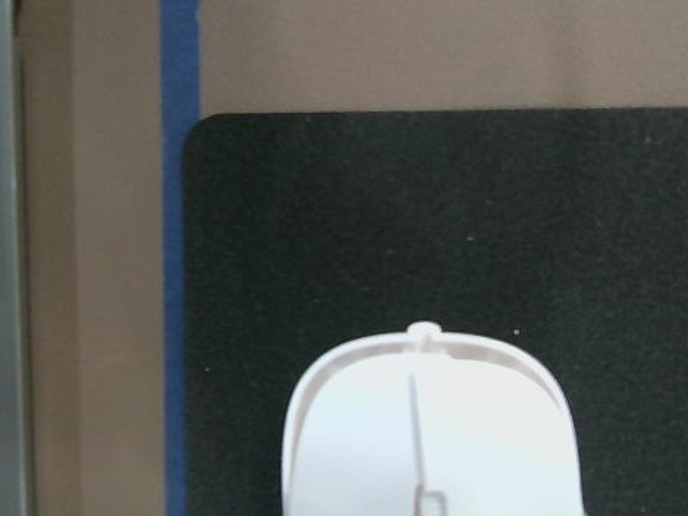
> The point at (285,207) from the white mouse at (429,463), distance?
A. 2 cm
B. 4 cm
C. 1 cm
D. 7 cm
D.
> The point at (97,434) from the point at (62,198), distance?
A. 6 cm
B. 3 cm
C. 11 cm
A.
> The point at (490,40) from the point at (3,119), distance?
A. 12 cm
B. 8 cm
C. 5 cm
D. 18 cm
A.
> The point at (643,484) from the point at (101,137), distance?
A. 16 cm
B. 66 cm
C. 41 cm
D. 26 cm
A.
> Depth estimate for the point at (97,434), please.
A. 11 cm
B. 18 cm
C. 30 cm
B.
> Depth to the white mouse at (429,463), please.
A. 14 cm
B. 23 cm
A.
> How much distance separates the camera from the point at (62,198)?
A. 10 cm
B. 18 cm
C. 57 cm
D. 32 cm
B.
